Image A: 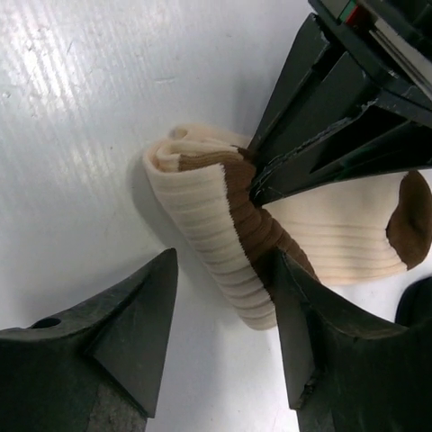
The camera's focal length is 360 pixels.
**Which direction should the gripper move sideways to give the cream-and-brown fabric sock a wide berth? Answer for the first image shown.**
Left.

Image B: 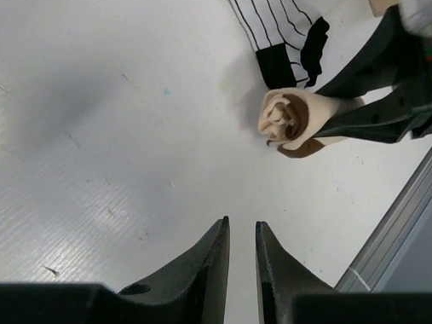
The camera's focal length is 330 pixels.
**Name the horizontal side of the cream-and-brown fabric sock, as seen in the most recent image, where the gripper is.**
Left.

